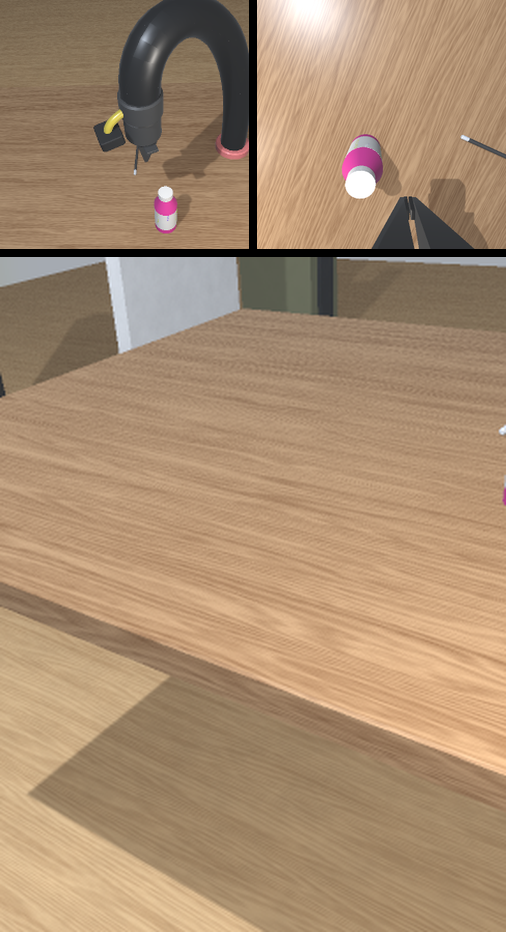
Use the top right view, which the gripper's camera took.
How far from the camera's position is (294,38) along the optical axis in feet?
0.918

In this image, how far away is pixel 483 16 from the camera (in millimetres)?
284

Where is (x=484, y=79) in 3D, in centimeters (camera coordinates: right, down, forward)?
(16.7, -7.2, 30.1)

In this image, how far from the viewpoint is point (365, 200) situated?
0.327 meters

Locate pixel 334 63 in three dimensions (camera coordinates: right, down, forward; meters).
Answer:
(-0.070, -0.091, 0.288)

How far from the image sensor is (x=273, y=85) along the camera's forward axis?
0.290 meters

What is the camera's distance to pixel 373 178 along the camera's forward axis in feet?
0.622

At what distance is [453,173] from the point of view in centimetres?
32.5

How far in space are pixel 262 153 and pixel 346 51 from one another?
207mm

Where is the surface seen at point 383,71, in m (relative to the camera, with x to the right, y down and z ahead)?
(0.003, -0.082, 0.292)

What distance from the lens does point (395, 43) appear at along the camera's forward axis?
286 mm

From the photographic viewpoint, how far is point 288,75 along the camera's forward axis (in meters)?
0.288

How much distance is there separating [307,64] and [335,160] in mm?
154

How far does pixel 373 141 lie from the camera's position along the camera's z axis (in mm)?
276
